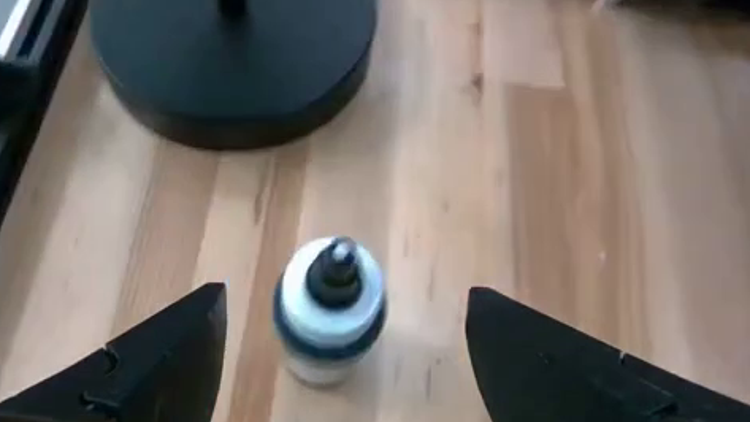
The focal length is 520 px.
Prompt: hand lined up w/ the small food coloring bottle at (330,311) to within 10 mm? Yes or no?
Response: no

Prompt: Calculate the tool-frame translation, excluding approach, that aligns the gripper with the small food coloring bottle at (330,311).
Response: 0.004 m left / 0.021 m down

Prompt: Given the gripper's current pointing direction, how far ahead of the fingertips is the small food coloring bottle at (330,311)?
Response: about 0.037 m

